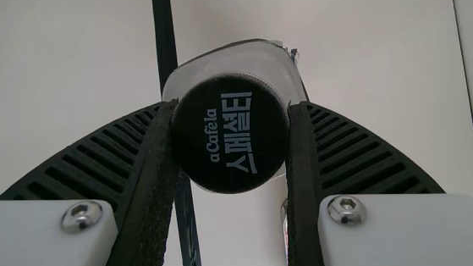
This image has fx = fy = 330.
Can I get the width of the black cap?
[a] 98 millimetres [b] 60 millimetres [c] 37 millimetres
c
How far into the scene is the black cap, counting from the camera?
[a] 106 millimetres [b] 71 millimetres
a
